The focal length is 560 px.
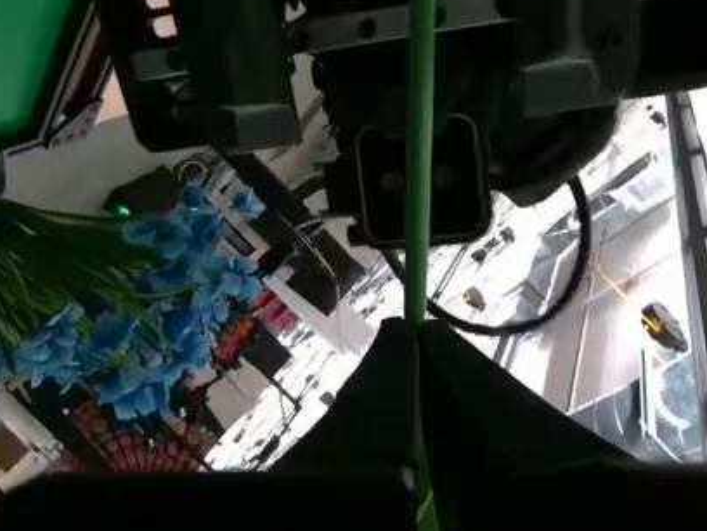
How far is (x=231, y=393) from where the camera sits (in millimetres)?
4494

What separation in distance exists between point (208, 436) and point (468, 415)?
466.0 centimetres

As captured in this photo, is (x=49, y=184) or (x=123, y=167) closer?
(x=49, y=184)

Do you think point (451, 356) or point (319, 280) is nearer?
point (451, 356)

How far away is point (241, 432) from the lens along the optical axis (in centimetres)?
448.3

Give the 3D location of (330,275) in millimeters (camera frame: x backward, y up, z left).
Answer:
(-4401, -73, 185)

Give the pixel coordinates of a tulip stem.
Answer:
[421, 118]

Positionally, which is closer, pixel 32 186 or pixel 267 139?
pixel 267 139

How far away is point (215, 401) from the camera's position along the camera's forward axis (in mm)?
4453

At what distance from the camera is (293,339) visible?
4680 mm

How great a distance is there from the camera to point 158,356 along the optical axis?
0.335 metres

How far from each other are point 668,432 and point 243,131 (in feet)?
9.018

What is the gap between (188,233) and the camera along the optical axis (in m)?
0.331

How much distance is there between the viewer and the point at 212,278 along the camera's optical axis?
1.128ft

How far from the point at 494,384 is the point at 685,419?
2.775 meters

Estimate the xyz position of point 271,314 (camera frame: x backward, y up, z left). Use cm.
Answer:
(-462.9, -40.4, 68.0)

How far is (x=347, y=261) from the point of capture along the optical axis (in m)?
4.567

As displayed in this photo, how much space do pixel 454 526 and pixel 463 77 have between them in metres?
0.146
